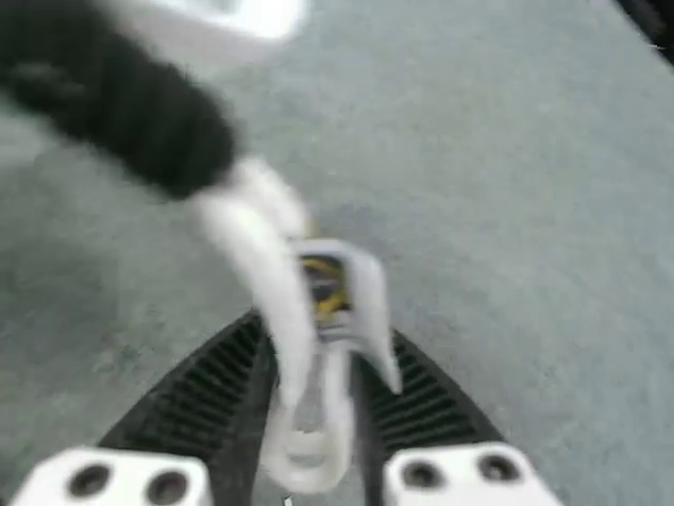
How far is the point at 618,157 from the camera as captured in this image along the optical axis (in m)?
0.38

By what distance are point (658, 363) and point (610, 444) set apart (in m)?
0.08

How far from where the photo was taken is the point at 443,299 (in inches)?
12.26

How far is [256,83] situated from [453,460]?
0.870 ft

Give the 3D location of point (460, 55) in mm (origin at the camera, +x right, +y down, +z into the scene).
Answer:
(93, -139, 346)

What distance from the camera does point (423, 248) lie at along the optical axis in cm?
31.3

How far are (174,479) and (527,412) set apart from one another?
30.1 cm

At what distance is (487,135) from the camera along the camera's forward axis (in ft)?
1.12

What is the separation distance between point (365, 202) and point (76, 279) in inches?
6.69

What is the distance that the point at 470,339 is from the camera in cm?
31.3

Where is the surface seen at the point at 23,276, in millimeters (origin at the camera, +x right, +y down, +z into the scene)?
(-155, 14, 241)

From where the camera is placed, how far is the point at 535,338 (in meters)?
0.33

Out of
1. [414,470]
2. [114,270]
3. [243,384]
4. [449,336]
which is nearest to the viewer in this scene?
[414,470]

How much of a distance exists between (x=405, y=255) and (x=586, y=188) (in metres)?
0.16

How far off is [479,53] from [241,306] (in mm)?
250

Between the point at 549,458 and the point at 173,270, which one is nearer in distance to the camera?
the point at 173,270

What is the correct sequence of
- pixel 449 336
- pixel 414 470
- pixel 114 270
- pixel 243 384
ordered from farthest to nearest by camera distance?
pixel 449 336
pixel 114 270
pixel 243 384
pixel 414 470

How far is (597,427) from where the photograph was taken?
333mm

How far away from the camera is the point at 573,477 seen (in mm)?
321

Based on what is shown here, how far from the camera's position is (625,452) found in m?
0.34

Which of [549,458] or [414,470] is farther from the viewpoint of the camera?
[549,458]

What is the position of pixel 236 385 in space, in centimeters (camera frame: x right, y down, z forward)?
(-1.9, 2.8, 9.6)

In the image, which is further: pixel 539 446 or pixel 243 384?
pixel 539 446
